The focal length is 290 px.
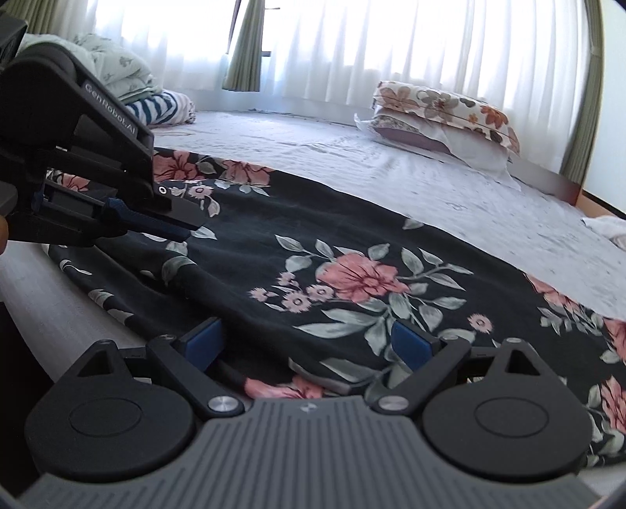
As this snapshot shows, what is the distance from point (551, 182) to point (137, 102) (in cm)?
214.1

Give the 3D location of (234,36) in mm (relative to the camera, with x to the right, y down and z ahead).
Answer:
(-481, -1366, 1481)

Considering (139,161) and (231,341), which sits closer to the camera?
(139,161)

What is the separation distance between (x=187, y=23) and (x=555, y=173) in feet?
7.605

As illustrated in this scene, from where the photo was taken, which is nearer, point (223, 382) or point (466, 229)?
point (223, 382)

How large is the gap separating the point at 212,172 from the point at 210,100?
5.256 feet

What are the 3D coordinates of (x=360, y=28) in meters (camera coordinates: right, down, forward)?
(0.306, -1.328, 1.385)

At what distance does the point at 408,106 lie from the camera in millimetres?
1124

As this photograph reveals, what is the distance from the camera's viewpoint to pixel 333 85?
1.597 metres

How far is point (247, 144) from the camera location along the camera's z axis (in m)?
0.673

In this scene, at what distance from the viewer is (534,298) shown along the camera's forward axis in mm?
241

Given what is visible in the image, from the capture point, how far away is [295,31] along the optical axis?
1.497m

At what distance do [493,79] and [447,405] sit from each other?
6.253 ft

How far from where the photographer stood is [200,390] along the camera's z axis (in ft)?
0.197

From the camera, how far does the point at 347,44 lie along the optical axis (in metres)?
1.461

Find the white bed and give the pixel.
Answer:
(450, 196)

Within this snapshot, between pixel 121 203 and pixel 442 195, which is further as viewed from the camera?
pixel 442 195

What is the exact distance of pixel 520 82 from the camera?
1196mm
